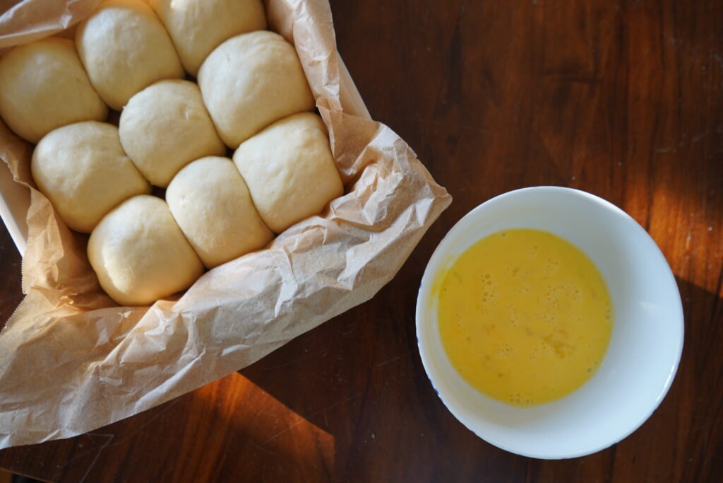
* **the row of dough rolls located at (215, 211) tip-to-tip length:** 13 cm.
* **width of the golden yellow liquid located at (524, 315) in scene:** 9 cm.
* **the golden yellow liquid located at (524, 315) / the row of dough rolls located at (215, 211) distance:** 17 cm.
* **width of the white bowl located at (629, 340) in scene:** 13 cm.
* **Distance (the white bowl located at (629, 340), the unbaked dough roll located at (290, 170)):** 19 cm.
